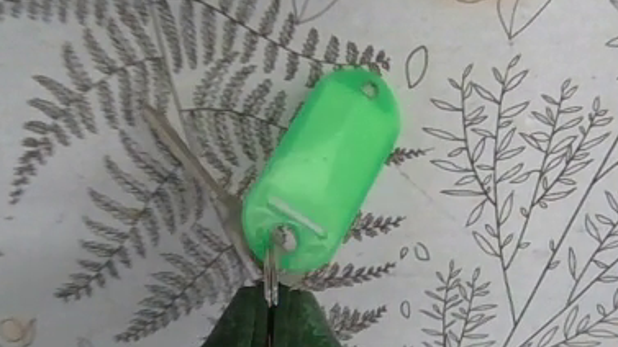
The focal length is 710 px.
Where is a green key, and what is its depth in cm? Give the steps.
Position in the image: (305, 197)
Edge pixels: (266, 263), (381, 78)
Size in the image = √((381 - 266)² + (263 - 78)²) = 218 px
True size ≈ 4.5 cm
Distance from the camera = focal length · true size / size in the image = 710 · 4.5 / 218 = 14.7 cm
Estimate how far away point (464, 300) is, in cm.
18.0
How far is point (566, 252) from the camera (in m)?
0.172
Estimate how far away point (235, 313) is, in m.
0.124
